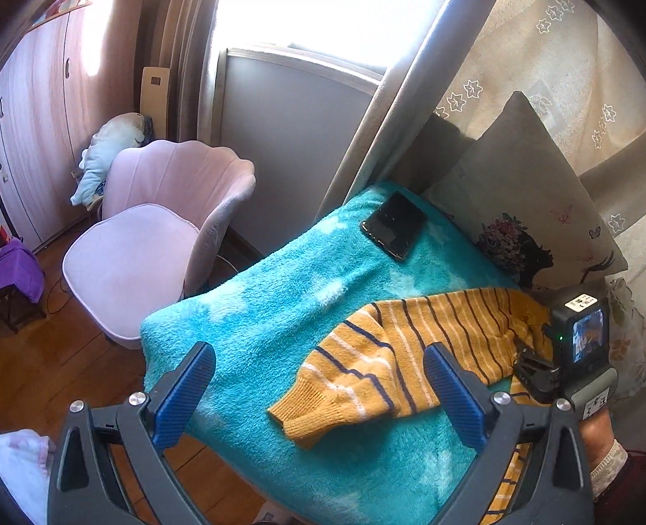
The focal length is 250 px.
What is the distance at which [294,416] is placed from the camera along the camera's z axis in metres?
0.17

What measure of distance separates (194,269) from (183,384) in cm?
51.5

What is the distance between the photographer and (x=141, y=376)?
27.47 inches

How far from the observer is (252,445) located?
6.10 inches

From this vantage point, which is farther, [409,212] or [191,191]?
[191,191]

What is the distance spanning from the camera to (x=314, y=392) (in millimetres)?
189

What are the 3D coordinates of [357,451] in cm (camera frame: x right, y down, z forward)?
(3.0, 16.0, 17.1)

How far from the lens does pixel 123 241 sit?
1.794 feet

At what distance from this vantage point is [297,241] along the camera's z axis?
1.002 ft

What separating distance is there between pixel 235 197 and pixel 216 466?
853 millimetres

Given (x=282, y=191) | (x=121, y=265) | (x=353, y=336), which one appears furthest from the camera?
(x=282, y=191)

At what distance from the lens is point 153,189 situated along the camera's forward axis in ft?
2.18

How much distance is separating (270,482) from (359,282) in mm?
225

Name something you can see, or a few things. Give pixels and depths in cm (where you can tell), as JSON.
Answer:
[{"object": "striped sweater", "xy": [409, 358], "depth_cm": 23.9}, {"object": "phone", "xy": [395, 230], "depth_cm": 36.7}, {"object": "teal blanket", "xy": [282, 308], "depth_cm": 23.7}, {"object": "chair", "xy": [159, 225], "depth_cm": 62.3}, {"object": "floor", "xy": [56, 358]}]

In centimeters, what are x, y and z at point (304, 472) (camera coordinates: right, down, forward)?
(-1.5, 16.6, 15.0)

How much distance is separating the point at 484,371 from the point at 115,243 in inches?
33.74

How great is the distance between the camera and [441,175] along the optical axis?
437 millimetres

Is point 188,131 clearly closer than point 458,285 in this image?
No
